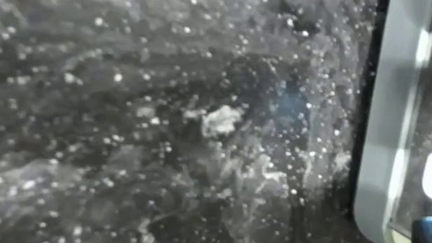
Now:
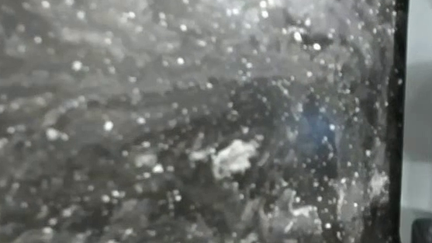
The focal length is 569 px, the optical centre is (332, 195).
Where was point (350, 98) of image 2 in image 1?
[328, 82]
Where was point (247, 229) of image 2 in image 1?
[223, 185]
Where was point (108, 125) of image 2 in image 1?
[118, 77]
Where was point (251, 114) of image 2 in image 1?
[241, 84]
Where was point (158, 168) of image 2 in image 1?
[155, 121]
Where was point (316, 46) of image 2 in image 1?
[305, 33]
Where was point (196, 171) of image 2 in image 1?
[187, 128]
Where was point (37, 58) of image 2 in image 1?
[66, 10]
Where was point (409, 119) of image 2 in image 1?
[376, 108]
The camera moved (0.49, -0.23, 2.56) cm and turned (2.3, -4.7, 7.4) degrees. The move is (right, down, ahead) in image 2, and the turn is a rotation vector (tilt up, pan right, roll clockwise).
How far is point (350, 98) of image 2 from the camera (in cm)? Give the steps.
In image 1: (328, 82)
Lens distortion: small
Without the rotation = (328, 82) rotated by (-2.3, 4.7, -7.4) degrees = (361, 104)
Shift in x = 361 - 350 = 11 px
Pixels from centre = 361 - 332 = 29 px
Depth = (focal length * move right - pixels from centre * move ahead) / shift = (569 * 0.49 - 29 * 2.56) / 11 = (278.81 - 74.24) / 11 = 204.57 / 11 = 18.6 cm
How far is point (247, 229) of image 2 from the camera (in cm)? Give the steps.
In image 1: (223, 185)
Lens distortion: small
Without the rotation = (223, 185) rotated by (-2.3, 4.7, -7.4) degrees = (272, 219)
Shift in x = 272 - 247 = 25 px
Pixels from centre = 272 - 332 = -60 px
Depth = (focal length * move right - pixels from centre * move ahead) / shift = (569 * 0.49 - (-60) * 2.56) / 25 = (278.81 - (-153.6)) / 25 = 432.41 / 25 = 17.3 cm
